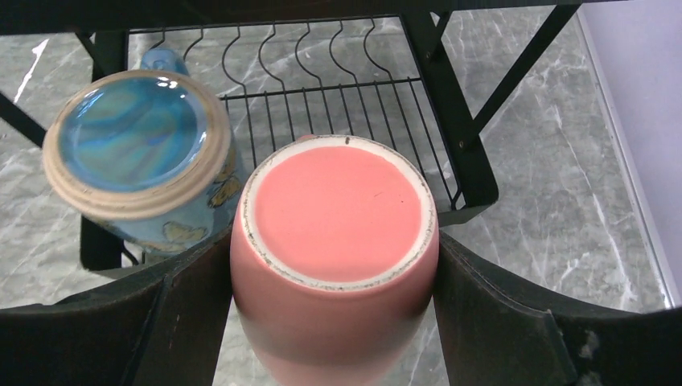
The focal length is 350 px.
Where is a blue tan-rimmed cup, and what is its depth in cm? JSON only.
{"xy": [143, 164], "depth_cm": 15.8}
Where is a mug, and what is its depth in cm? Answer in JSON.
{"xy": [334, 245], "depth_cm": 10.3}
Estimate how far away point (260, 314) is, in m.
0.107
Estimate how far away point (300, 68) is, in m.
0.366
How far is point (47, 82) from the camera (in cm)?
32.6
